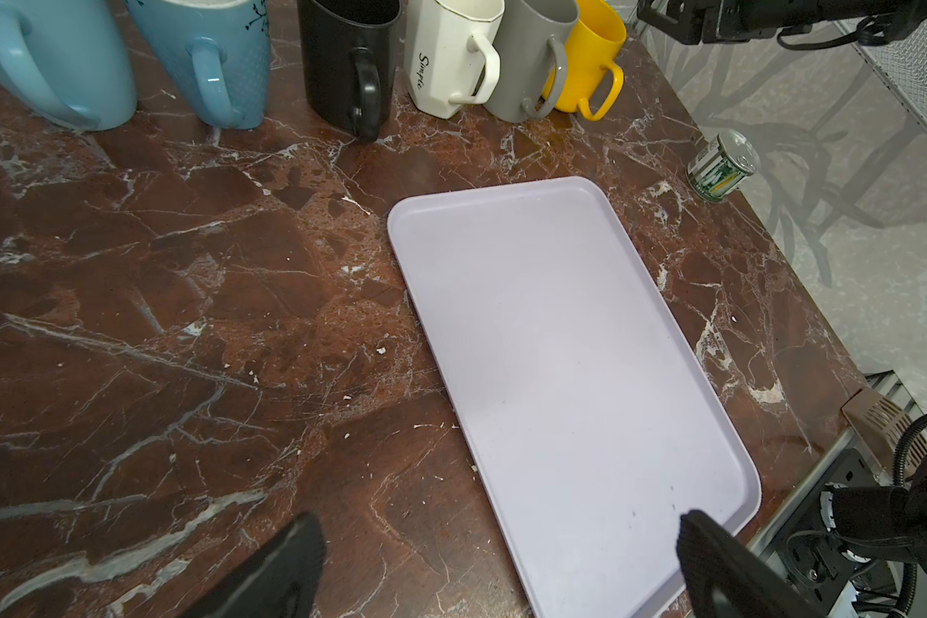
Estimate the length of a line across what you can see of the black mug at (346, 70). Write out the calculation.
True span ≈ 7.8 cm
Endpoints: (304, 70), (394, 70)
Span in the image = 394 − 304 = 90 px
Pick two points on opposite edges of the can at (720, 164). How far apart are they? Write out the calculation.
True span ≈ 6.7 cm
Endpoints: (706, 147), (737, 184)
Span in the image = √((737 − 706)² + (184 − 147)²) = 48 px
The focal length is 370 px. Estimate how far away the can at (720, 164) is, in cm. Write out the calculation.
Distance = focal length × true span / span in the image = 370 × 6.7 / 48 = 51.6 cm
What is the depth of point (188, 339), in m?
0.248
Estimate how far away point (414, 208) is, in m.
0.346
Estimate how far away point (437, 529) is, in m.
0.261
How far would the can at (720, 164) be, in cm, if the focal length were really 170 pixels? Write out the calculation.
Distance = focal length × true span / span in the image = 170 × 6.7 / 48 = 23.7 cm
